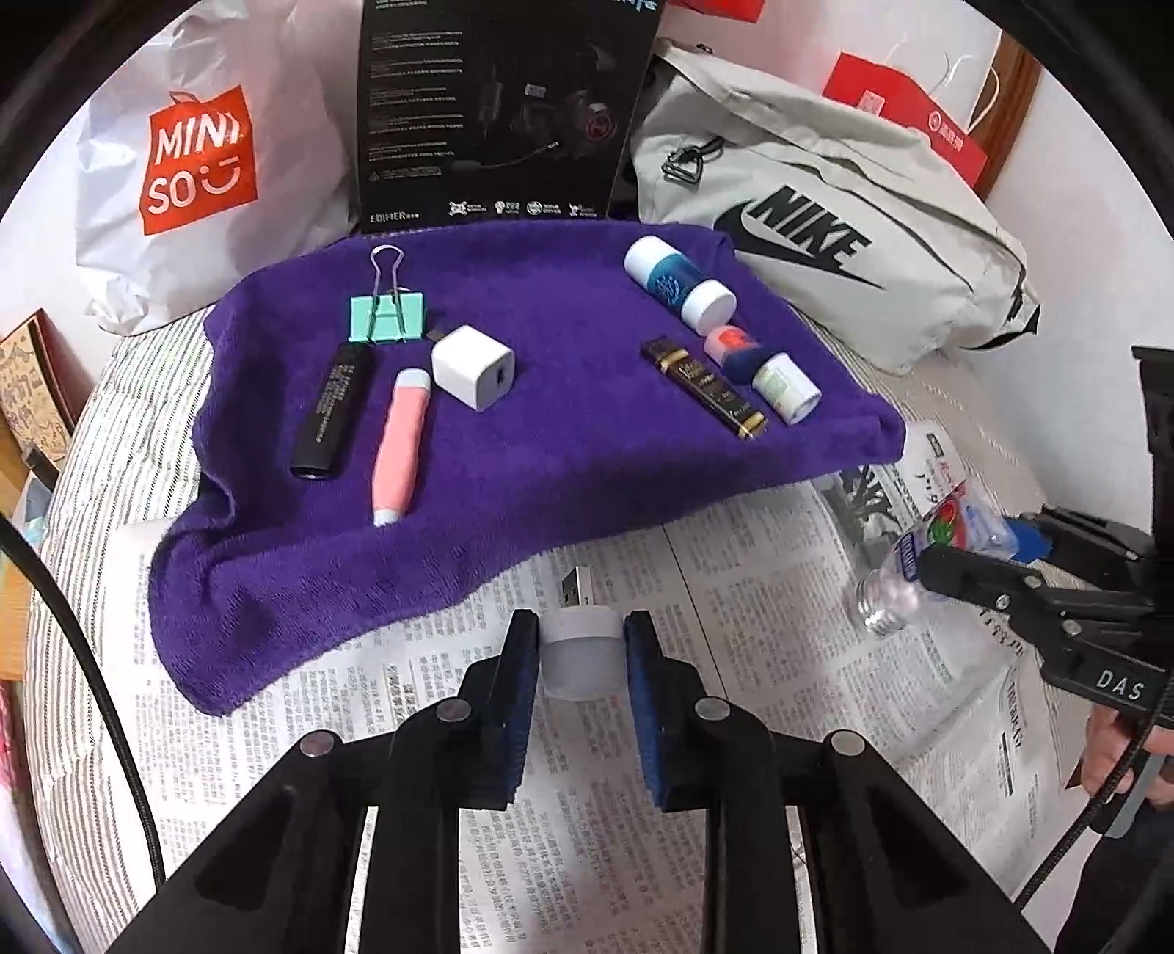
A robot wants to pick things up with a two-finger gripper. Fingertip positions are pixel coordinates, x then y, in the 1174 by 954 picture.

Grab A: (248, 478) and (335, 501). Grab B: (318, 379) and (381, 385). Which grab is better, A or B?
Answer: B

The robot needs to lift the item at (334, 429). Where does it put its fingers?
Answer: [[299, 407], [379, 409]]

